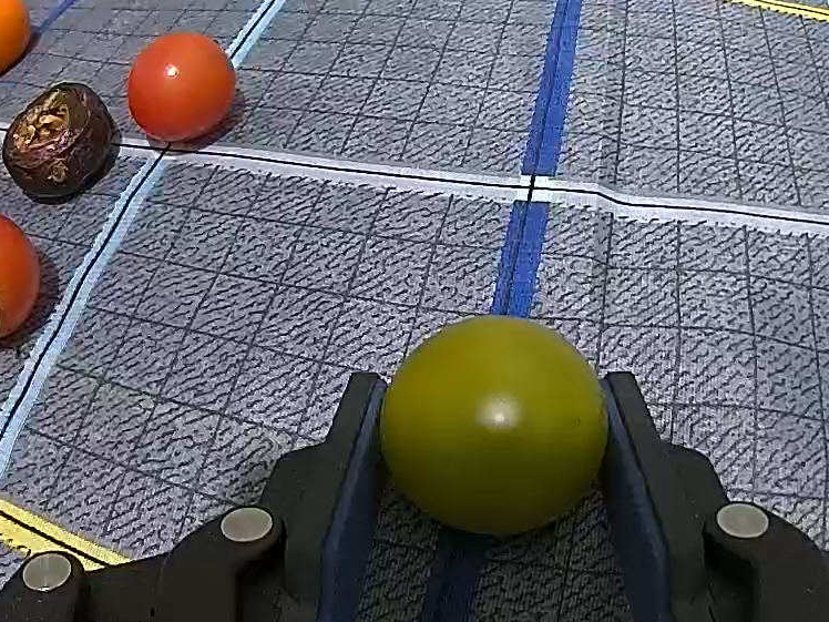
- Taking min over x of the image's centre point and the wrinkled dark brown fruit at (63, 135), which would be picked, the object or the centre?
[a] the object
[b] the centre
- [a]
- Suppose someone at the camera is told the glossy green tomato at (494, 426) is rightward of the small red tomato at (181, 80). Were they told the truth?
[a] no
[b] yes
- [b]
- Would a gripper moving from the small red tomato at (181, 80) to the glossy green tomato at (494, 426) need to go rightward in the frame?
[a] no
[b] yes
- [b]
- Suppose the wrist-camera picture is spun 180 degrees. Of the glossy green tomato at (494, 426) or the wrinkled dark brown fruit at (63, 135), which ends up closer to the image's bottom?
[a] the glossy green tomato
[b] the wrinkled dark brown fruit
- [b]
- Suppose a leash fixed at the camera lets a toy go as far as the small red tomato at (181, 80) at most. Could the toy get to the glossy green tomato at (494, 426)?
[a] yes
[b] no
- [a]
